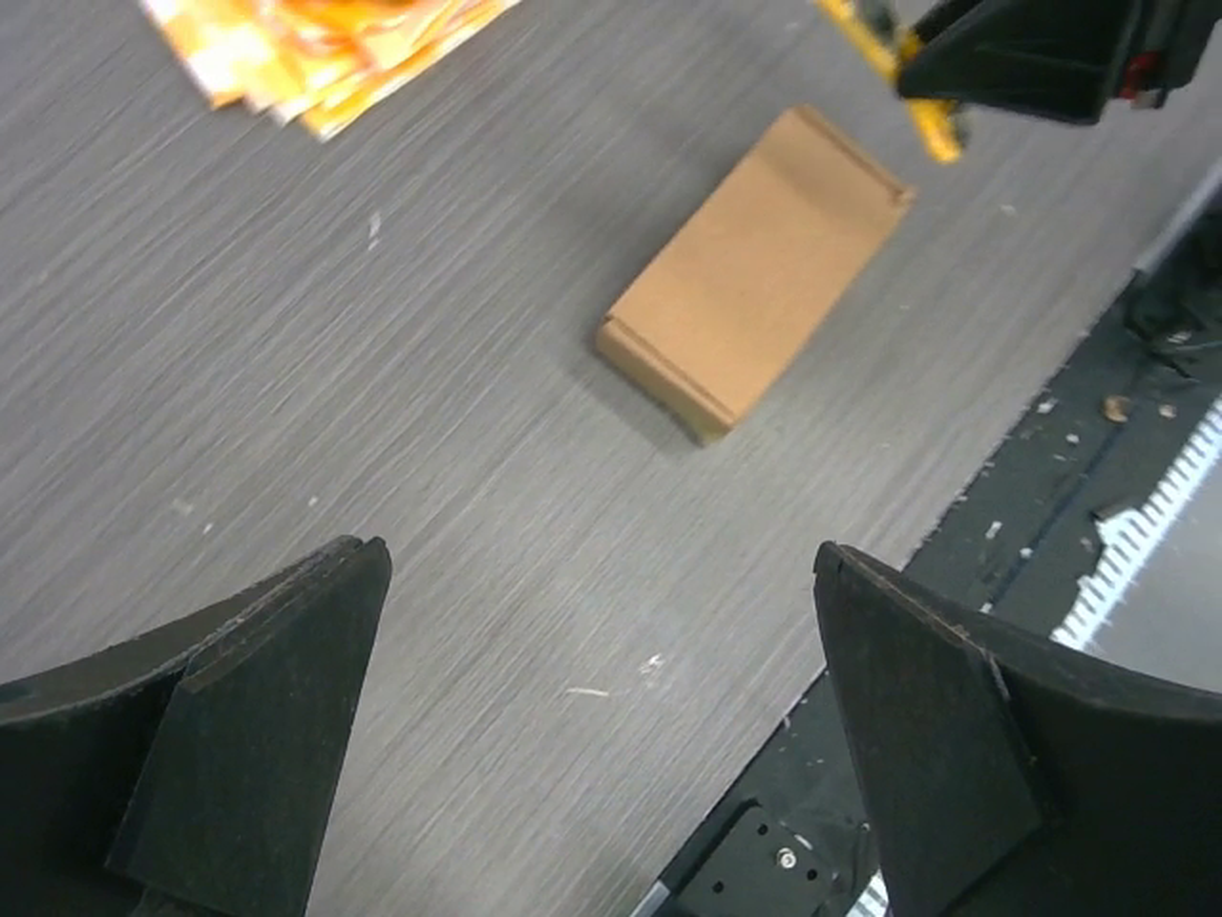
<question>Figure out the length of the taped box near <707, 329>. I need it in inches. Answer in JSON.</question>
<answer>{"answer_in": 7.5}</answer>
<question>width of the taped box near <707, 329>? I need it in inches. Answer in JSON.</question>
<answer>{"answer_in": 3.6}</answer>
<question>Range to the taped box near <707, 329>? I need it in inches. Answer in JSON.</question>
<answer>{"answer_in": 16.1}</answer>
